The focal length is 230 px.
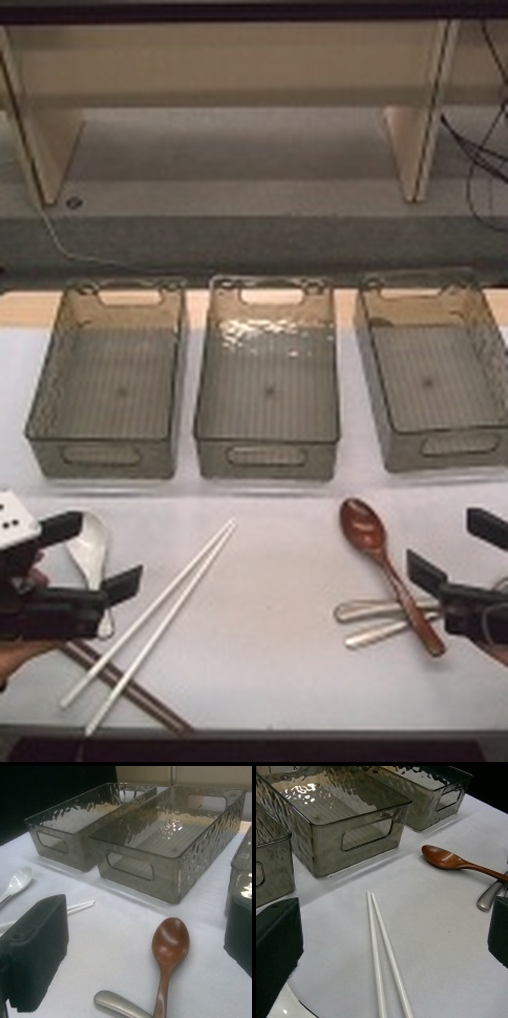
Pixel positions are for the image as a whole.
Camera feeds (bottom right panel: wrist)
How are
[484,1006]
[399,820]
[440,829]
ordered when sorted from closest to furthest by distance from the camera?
[484,1006]
[399,820]
[440,829]

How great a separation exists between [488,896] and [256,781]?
1.164 ft

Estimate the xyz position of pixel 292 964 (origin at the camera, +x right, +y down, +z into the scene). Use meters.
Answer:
(-0.033, 0.027, 0.083)

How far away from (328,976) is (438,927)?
0.446 feet

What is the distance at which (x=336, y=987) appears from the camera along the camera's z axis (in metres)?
0.20

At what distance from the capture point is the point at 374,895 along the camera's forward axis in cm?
28.6

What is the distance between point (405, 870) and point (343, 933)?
14.0cm

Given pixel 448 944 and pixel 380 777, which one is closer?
pixel 448 944

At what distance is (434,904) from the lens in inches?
11.60

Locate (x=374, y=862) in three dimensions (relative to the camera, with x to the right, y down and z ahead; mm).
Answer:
(-12, -43, 331)

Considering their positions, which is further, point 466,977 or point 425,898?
point 425,898

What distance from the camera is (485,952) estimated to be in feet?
0.84

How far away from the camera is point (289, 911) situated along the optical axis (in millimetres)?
81

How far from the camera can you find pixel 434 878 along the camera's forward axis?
0.33 meters

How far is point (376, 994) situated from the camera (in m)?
0.20

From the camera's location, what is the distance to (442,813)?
43.5 cm

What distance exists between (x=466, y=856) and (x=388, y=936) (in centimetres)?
21.9

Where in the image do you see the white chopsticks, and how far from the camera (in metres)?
(386, 944), 0.240 metres
